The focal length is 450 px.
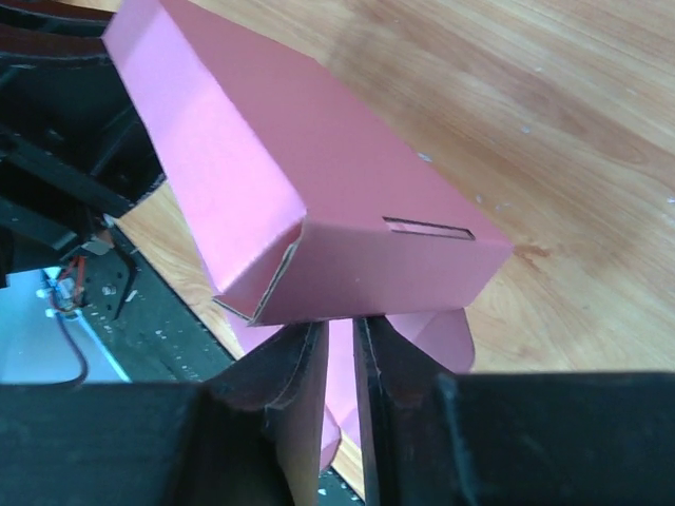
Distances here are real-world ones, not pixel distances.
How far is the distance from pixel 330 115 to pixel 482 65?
124mm

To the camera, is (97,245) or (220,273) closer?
(220,273)

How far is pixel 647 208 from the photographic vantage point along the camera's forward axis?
194 millimetres

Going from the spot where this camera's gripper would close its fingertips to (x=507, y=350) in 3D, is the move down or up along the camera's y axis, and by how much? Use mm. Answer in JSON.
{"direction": "down", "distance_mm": 34}

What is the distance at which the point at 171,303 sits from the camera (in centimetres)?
39.0

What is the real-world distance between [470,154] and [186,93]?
0.529 feet

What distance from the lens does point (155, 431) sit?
3.2 cm

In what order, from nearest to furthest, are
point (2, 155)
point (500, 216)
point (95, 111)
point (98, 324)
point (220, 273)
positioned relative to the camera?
point (220, 273)
point (2, 155)
point (95, 111)
point (500, 216)
point (98, 324)

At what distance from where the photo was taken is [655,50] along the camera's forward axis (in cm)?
18.4

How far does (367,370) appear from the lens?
89 mm

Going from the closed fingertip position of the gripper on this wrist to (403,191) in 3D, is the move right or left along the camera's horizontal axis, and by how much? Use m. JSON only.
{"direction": "right", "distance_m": 0.021}

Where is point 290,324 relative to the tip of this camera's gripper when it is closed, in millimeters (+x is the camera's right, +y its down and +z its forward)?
(-7, 0, -40)

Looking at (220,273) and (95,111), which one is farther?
(95,111)

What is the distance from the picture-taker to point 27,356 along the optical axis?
0.56m

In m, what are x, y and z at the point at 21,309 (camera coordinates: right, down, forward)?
(-0.383, 0.068, 0.550)

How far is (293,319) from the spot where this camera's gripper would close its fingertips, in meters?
0.05

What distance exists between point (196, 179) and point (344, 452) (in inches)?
10.32

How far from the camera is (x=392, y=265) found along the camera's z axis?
0.10m

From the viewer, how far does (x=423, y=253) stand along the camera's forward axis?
10.9 cm

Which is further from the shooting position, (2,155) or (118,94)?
(118,94)

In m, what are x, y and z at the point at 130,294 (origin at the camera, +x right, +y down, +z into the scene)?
(-0.191, 0.038, 0.418)

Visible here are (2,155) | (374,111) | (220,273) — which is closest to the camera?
(220,273)

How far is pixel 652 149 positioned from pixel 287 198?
18.2cm

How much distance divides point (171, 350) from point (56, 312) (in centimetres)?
18.6

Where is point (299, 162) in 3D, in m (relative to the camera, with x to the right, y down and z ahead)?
(-0.008, -0.019, 0.097)

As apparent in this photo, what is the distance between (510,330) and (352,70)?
0.17 m

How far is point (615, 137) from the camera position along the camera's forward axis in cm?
19.7
